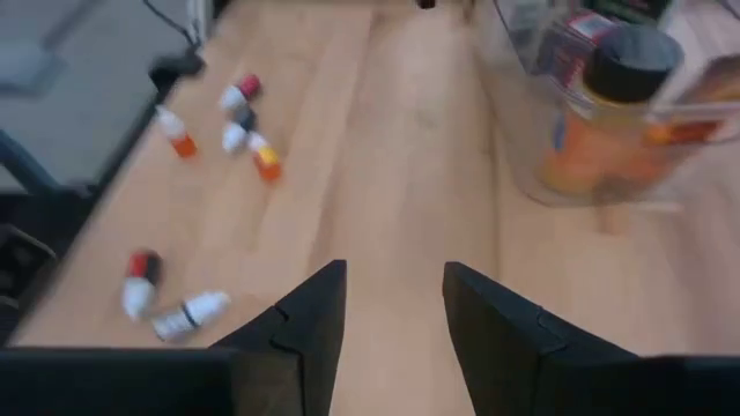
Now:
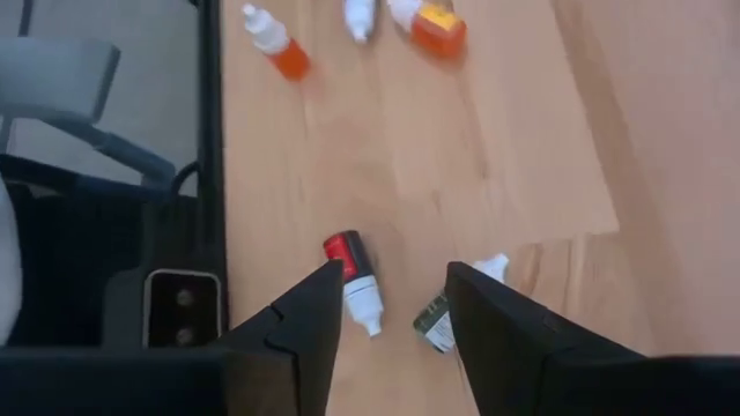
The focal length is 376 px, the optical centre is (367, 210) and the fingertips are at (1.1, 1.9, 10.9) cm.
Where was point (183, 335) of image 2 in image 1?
[2, 275]
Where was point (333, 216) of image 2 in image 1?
[155, 242]
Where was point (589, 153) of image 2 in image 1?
[306, 256]
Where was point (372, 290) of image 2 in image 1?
[145, 289]
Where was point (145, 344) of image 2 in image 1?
out of view
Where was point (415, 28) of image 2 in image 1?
[254, 156]
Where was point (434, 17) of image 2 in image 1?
[266, 155]
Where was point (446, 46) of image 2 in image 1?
[265, 172]
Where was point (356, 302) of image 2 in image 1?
[130, 293]
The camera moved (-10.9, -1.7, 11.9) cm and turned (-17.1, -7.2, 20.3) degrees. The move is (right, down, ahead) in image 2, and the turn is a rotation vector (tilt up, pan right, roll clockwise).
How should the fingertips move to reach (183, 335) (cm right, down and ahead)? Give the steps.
In image 1: (2, 275)
Lens distortion: small
With the camera's turn undone = (2, 275) rotated by (17.1, 7.2, -20.3) degrees = (117, 261)
Parallax in y = 261 - 335 = -74 px
Pixels from centre = 261 - 210 = 51 px
Depth = (focal length * move down - pixels from centre * move ahead) / parallax = (376 * (-1.7) - 51 * 11.9) / (-74) = (-639.2 - 606.9) / (-74) = -1246.1 / (-74) = 16.8 cm
Right of the camera = (x - centre x) * depth / focal length = (183 - 367) * 16.8 / 376 = -8.2 cm
Down from the camera = (y - centre y) * depth / focal length = (335 - 210) * 16.8 / 376 = 5.6 cm
Offset = (right, down, depth) - fingertips = (-8.2, 5.6, 16.8) - (1.1, 1.9, 10.9) = (-9.3, 3.7, 5.9) cm
Between the fingers? no
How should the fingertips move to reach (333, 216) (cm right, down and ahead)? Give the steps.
In image 1: (155, 242)
Lens distortion: small
With the camera's turn undone = (155, 242) rotated by (17.1, 7.2, -20.3) degrees = (217, 192)
Parallax in x = 217 - 333 = -116 px
Pixels from centre = 217 - 367 = -150 px
Depth = (focal length * move right - pixels from centre * move ahead) / parallax = (376 * (-10.9) - (-150) * 11.9) / (-116) = (-4098.4 - (-1785)) / (-116) = -2313.4 / (-116) = 19.9 cm
Right of the camera = (x - centre x) * depth / focal length = (333 - 367) * 19.9 / 376 = -1.8 cm
Down from the camera = (y - centre y) * depth / focal length = (216 - 210) * 19.9 / 376 = 0.3 cm
Offset = (right, down, depth) - fingertips = (-1.8, 0.3, 19.9) - (1.1, 1.9, 10.9) = (-2.9, -1.6, 9.0) cm
Between the fingers? no
